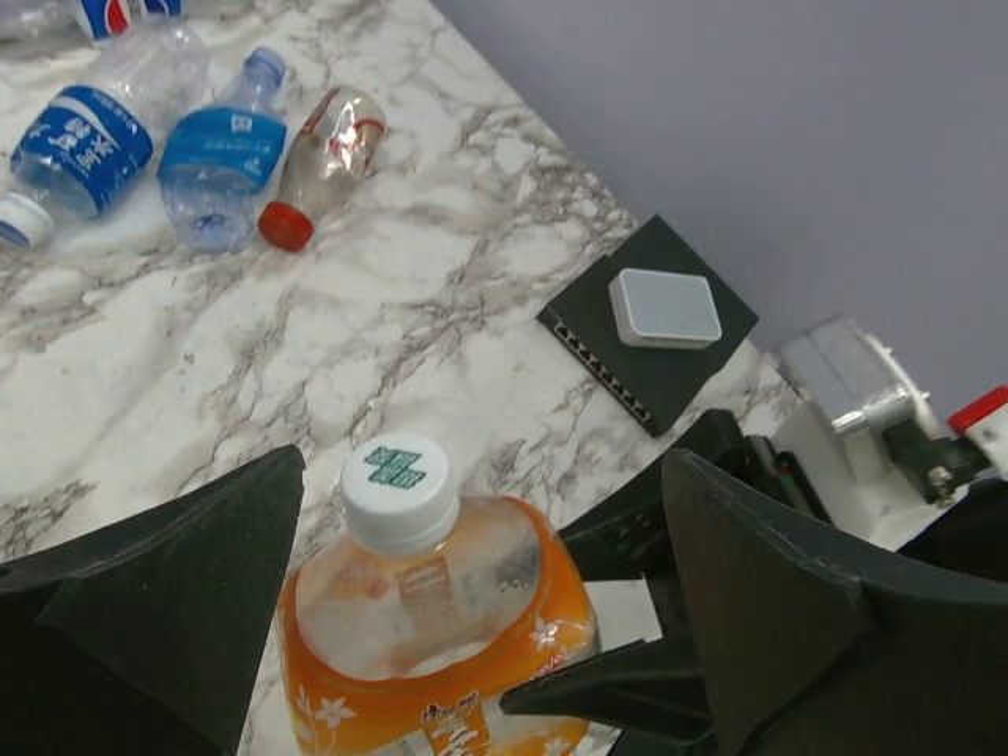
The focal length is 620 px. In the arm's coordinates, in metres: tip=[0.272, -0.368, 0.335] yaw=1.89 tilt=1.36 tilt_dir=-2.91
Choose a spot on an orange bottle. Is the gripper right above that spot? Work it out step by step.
Orange bottle: pixel (446, 599)
Where the gripper would land: (453, 490)
Offset right in the image ≈ 0.008 m
Offset up in the image ≈ -0.025 m
Image right, in the arm's axes = (cos(yaw), sin(yaw)) = (cos(1.89), sin(1.89)) = (-0.314, 0.949)
Image up, in the arm's axes = (-sin(yaw), cos(yaw)) = (-0.949, -0.314)
Move = offset right × image right + offset up × image up = 0.008 × (-0.314, 0.949) + (-0.025) × (-0.949, -0.314) = (0.021, 0.015) m
New position = tip + move = (0.272, -0.368) + (0.021, 0.015) = (0.293, -0.353) m
Distance to move = √(0.021² + 0.015²) = 0.026 m
Lined up (within 0.02 m)? 0.026 ≥ 0.02, so no
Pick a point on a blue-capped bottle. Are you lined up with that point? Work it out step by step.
Blue-capped bottle: pixel (226, 148)
Where the gripper would land: (453, 490)
Offset right in the image ≈ -0.122 m
Offset up in the image ≈ 0.328 m
Image right, in the arm's axes = (cos(yaw), sin(yaw)) = (cos(1.89), sin(1.89)) = (-0.314, 0.949)
Image up, in the arm's axes = (-sin(yaw), cos(yaw)) = (-0.949, -0.314)
Move = offset right × image right + offset up × image up = -0.122 × (-0.314, 0.949) + 0.328 × (-0.949, -0.314) = (-0.273, -0.219) m
New position = tip + move = (0.272, -0.368) + (-0.273, -0.219) = (-0.001, -0.587) m
Distance to move = √((-0.273)² + (-0.219)²) = 0.350 m
Lined up (within 0.02 m)? 0.350 ≥ 0.02, so no
